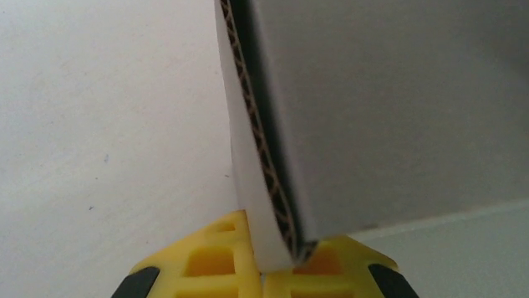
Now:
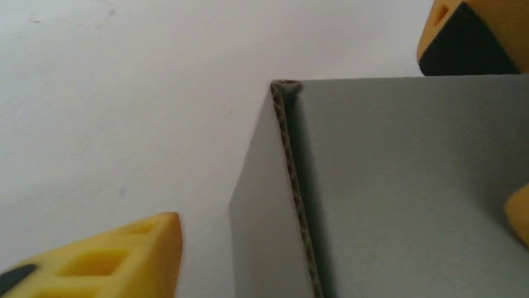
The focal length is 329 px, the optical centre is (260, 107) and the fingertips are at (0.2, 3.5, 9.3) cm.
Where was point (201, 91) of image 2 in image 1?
[182, 51]
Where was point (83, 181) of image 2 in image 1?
[60, 149]
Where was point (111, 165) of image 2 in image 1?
[92, 131]
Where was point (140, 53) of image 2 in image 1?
[115, 14]
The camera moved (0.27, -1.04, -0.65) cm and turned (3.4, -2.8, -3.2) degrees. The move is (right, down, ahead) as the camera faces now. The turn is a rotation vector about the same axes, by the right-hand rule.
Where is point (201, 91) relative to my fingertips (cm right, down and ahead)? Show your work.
In image 1: (182, 51)
Lens distortion: small
Corrected for the turn = (182, 51) rotated by (-3.4, 2.8, 3.2) degrees = (202, 68)
Disparity in y = 68 - 91 = -23 px
Pixels from centre = 68 - 107 = -39 px
Depth = (focal length * move down - pixels from centre * move ahead) / disparity = (329 * (-1.04) - (-39) * (-0.65)) / (-23) = (-342.16 - 25.35) / (-23) = -367.51 / (-23) = 16.0 cm
Right of the camera = (x - centre x) * depth / focal length = (201 - 260) * 16.0 / 329 = -2.9 cm
Down from the camera = (y - centre y) * depth / focal length = (91 - 107) * 16.0 / 329 = -0.8 cm
Offset = (right, down, depth) - fingertips = (-2.9, -0.8, 16.0) - (0.2, 3.5, 9.3) = (-3.1, -4.3, 6.7) cm
Between the fingers? no
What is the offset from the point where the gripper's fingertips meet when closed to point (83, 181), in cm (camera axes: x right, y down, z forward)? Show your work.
In image 1: (60, 149)
Lens distortion: small
Corrected for the turn = (60, 149) rotated by (-3.4, 2.8, 3.2) degrees = (77, 157)
Disparity in y = 157 - 181 = -24 px
Pixels from centre = 157 - 107 = 50 px
Depth = (focal length * move down - pixels from centre * move ahead) / disparity = (329 * (-1.04) - 50 * (-0.65)) / (-24) = (-342.16 - (-32.5)) / (-24) = -309.66 / (-24) = 12.9 cm
Right of the camera ~ -7.1 cm
Down from the camera ~ 2.9 cm
Offset = (right, down, depth) - fingertips = (-7.1, 2.9, 12.9) - (0.2, 3.5, 9.3) = (-7.3, -0.6, 3.6) cm
Between the fingers? no
